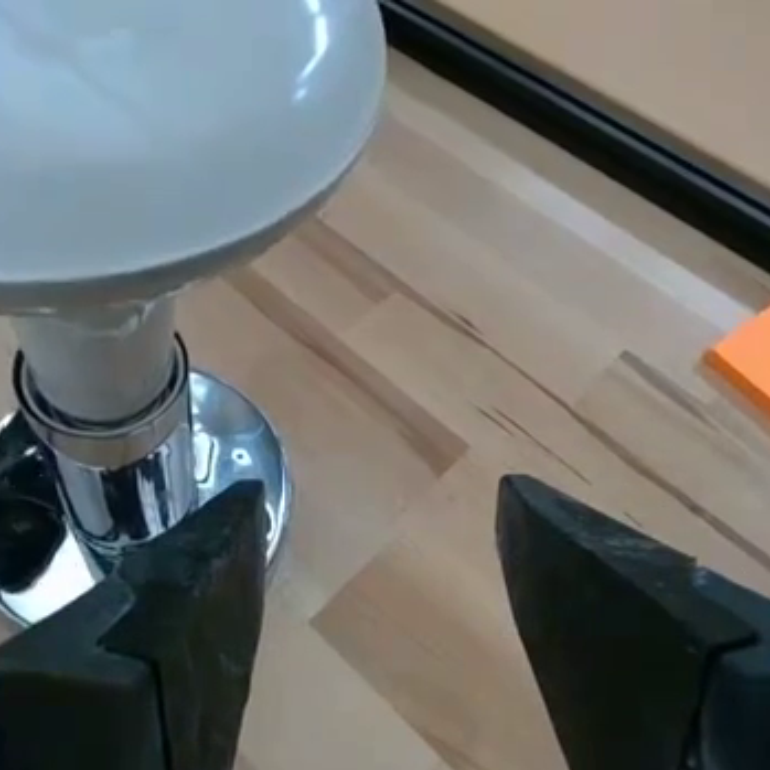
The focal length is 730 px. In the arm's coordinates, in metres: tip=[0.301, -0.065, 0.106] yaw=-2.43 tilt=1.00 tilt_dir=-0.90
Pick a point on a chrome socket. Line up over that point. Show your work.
Chrome socket: at (122, 512)
Where the gripper would land: (336, 710)
Error right in the image: about -0.059 m
Error up in the image: about 0.036 m
Image right, in the arm's axes = (cos(yaw), sin(yaw)) = (cos(-2.43), sin(-2.43)) = (-0.757, -0.653)
Image up, in the arm's axes = (-sin(yaw), cos(yaw)) = (0.653, -0.757)
Move = error right * image right + error up * image up = -0.059 * (-0.757, -0.653) + 0.036 * (0.653, -0.757) = (0.068, 0.011) m
New position = tip + move = (0.301, -0.065) + (0.068, 0.011) = (0.369, -0.054) m
Distance to move = sqrt(0.068^2 + 0.011^2) = 0.069 m
Lined up to begin with (within 0.02 m)? 0.069 >= 0.02, so no
